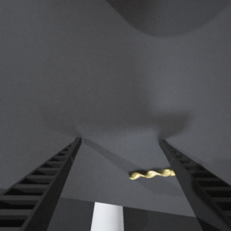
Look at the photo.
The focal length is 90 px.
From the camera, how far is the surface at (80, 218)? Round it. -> About 11 in.
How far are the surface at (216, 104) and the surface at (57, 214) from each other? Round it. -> About 17 in.
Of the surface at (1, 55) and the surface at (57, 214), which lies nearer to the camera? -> The surface at (1, 55).
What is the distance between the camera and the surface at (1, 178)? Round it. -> About 6 in.
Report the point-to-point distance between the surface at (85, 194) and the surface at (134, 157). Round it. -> About 5 in.
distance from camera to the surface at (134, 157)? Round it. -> About 5 in.
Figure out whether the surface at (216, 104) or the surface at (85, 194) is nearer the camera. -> The surface at (216, 104).
